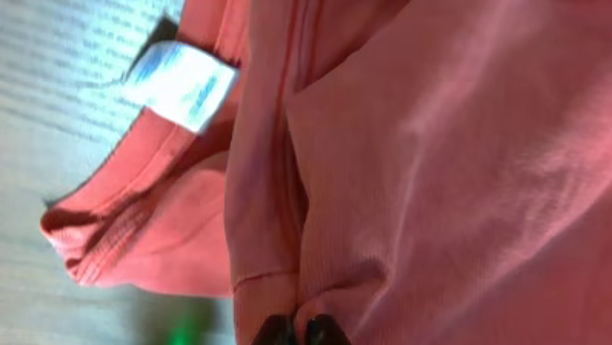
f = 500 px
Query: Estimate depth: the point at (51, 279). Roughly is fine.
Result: approx. 10 inches
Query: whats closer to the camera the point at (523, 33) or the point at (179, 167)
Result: the point at (523, 33)
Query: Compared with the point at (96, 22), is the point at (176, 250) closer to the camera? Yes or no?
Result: no
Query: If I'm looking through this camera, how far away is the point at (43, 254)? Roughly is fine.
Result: approx. 10 inches
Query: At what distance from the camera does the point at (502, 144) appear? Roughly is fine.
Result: approx. 7 inches
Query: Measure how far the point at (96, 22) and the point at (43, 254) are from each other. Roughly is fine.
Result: approx. 5 inches
